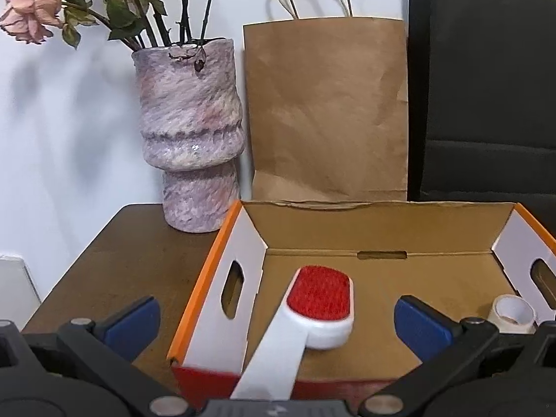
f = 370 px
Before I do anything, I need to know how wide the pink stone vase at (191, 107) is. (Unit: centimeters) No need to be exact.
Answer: 12
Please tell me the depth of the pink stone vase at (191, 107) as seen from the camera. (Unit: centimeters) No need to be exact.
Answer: 39
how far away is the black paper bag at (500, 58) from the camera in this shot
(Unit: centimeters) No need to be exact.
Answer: 34
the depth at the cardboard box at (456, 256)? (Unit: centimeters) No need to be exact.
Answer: 40
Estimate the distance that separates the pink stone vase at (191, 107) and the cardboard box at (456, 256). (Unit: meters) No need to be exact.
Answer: 0.35
